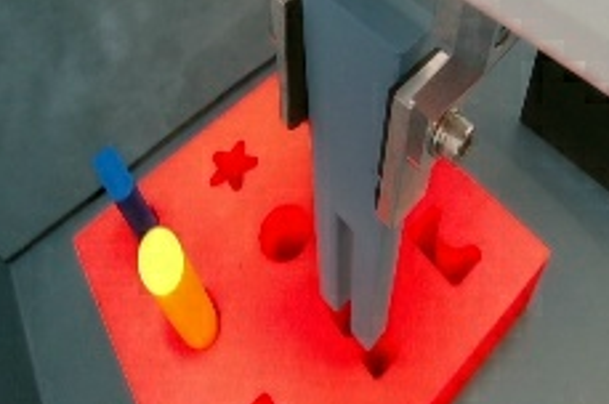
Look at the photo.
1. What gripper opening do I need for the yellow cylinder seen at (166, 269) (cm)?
2.3cm
